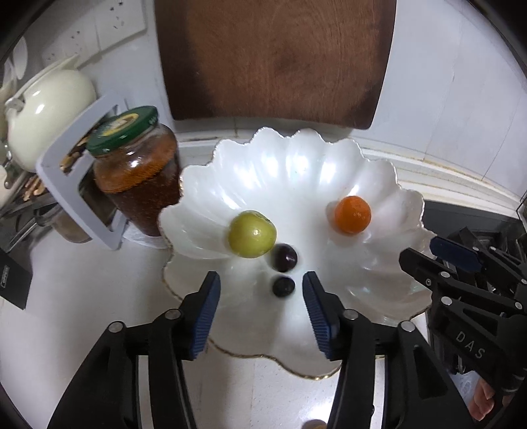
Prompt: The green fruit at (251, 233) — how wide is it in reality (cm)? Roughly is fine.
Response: My estimate is 5 centimetres.

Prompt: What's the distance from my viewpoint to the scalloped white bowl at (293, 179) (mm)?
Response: It's 273 millimetres away.

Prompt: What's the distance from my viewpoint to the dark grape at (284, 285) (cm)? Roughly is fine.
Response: The depth is 18 centimetres.

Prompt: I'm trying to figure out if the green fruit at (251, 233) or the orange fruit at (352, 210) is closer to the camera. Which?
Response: Pretty sure it's the green fruit.

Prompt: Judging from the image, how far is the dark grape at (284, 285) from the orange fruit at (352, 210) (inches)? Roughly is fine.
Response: approx 4 inches

